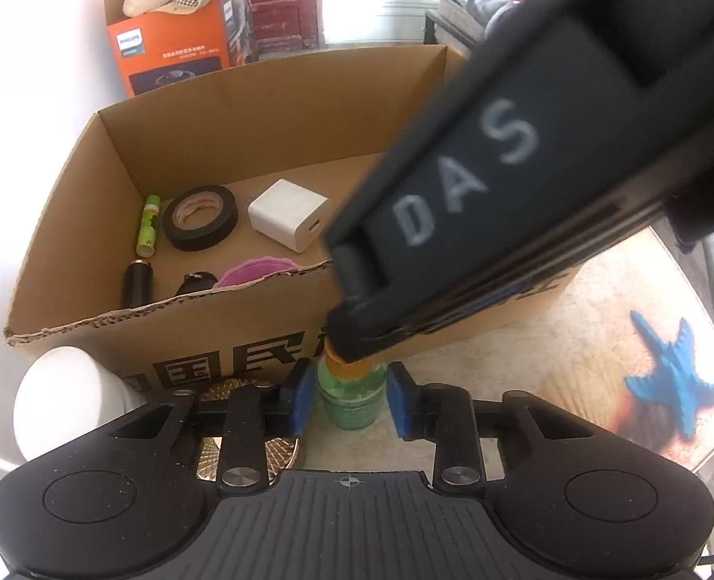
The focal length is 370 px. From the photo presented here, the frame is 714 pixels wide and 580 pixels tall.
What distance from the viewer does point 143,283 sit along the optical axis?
231 mm

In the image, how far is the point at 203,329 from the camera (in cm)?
13.0

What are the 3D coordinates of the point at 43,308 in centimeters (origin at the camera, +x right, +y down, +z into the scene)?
(-15.1, 1.0, 13.1)

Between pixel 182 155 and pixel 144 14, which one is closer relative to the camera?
pixel 182 155

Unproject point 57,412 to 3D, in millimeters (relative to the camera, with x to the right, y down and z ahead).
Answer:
(-104, 43, 92)

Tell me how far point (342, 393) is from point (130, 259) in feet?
0.72

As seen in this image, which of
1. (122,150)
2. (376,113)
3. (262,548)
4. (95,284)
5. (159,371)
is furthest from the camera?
(376,113)

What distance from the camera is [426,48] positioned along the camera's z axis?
0.26 metres

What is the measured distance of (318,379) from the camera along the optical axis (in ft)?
0.44

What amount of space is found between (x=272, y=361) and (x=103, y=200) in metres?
0.18

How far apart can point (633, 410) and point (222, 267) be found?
310 mm

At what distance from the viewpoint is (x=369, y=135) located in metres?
0.32

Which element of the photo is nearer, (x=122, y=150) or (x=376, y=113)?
(x=122, y=150)

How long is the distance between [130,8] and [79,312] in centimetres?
120.5

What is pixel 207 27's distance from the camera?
2.784ft

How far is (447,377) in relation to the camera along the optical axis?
0.21 metres

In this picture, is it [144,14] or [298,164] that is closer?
[298,164]

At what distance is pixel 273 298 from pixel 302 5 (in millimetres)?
1924

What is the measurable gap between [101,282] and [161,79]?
1.16 m

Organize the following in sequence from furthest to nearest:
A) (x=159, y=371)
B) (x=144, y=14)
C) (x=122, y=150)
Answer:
1. (x=144, y=14)
2. (x=122, y=150)
3. (x=159, y=371)

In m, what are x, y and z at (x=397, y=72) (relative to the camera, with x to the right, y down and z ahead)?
(0.035, -0.182, 0.272)

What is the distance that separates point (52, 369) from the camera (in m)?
0.10

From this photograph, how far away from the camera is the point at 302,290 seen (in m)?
0.13
